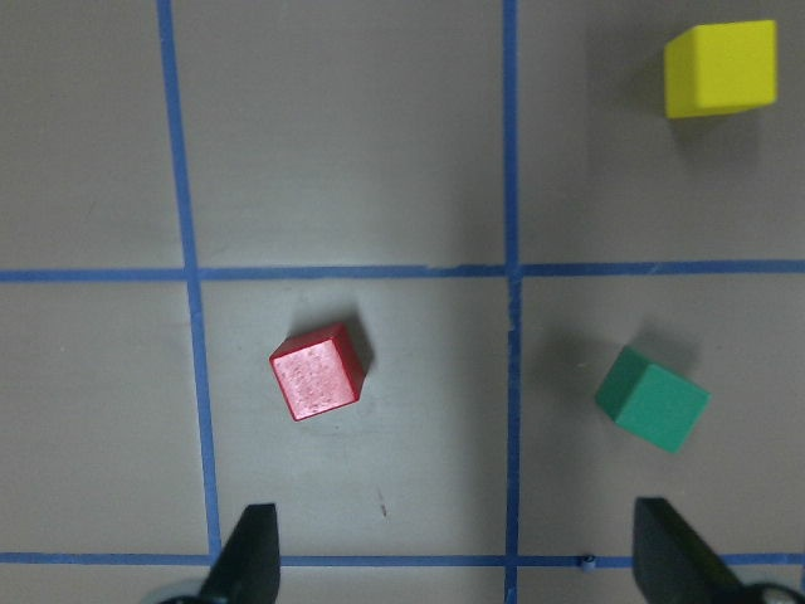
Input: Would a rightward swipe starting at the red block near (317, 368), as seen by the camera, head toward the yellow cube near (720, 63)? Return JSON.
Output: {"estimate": "yes"}
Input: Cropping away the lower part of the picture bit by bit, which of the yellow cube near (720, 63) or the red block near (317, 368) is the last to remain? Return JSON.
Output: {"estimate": "the yellow cube"}
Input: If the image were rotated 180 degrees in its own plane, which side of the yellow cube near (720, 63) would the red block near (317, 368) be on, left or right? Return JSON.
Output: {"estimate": "right"}
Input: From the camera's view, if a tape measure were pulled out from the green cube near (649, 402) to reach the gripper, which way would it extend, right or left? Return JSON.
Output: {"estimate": "left"}
